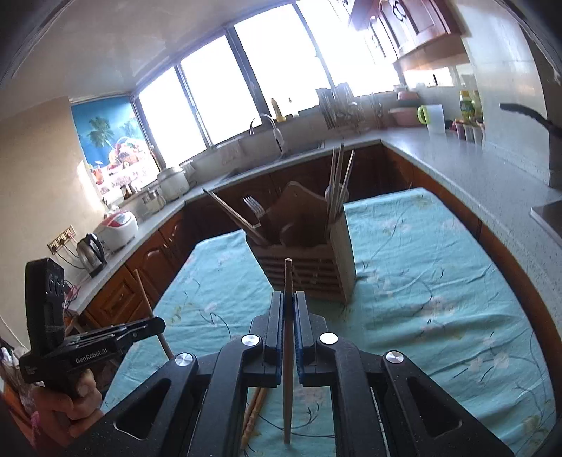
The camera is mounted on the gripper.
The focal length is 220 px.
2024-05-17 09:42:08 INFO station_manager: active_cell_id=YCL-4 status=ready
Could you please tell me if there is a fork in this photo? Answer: Yes, there is a fork sticking out of the container on the table.
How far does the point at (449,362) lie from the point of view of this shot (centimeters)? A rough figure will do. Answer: 17 cm
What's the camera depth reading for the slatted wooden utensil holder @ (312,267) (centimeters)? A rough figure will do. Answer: 31 cm
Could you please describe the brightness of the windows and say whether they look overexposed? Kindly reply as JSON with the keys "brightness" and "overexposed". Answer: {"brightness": "very bright", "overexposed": true}
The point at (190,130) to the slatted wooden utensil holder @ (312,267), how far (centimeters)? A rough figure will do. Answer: 223 cm
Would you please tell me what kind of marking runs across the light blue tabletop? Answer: Thin, dark, vein-like lines
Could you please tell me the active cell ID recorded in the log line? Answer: YCL-4
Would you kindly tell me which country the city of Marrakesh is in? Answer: Marrakesh is in Morocco.
